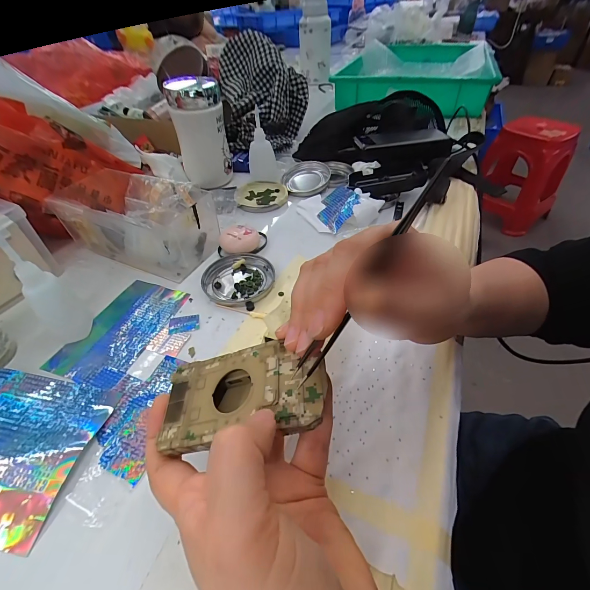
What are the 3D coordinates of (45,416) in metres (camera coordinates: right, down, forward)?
(-0.193, 0.094, 0.237)

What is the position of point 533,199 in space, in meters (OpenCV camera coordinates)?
(1.203, -0.482, 1.540)

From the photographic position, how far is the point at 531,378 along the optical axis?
17.04 inches

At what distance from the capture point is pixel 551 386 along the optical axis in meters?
0.425

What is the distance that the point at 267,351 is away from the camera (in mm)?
172

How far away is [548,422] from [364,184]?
403 millimetres

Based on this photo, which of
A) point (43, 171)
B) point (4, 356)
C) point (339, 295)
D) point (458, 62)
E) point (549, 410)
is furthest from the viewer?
point (458, 62)

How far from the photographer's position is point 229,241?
366mm

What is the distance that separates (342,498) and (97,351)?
9.56 inches

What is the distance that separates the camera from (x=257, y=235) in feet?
1.245

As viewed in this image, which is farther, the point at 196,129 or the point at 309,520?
the point at 196,129

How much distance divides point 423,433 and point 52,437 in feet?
0.893

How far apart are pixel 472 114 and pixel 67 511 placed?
909 millimetres

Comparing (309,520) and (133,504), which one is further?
(133,504)

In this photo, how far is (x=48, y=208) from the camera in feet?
1.157

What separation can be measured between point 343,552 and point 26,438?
23.7 centimetres

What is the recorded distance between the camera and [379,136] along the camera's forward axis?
0.524 meters

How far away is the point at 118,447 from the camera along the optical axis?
223 millimetres

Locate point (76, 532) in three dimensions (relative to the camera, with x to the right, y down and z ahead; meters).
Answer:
(-0.136, 0.147, 0.189)

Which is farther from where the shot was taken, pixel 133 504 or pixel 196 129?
pixel 196 129

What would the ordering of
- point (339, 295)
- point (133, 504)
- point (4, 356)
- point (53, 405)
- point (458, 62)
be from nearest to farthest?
point (339, 295) → point (133, 504) → point (53, 405) → point (4, 356) → point (458, 62)

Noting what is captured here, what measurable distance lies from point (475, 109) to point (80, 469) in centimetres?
89.7

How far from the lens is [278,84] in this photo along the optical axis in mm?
549
